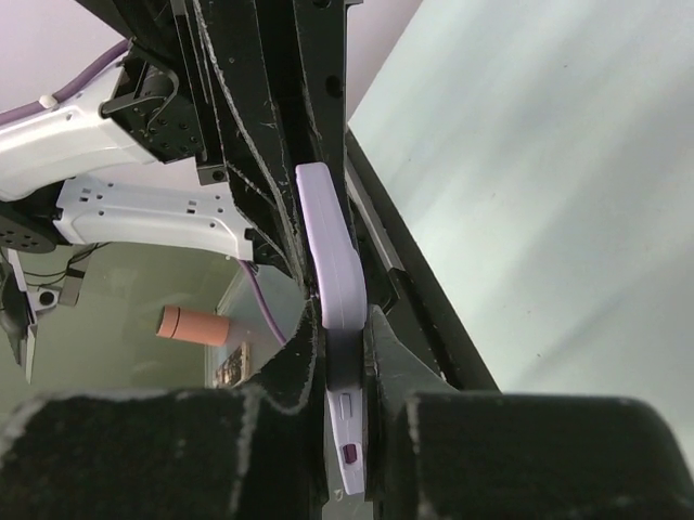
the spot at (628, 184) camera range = 11.4in
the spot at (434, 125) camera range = 19.6in
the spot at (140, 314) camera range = 45.1in
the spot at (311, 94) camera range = 6.8in
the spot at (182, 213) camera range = 17.3in
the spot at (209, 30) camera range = 6.1in
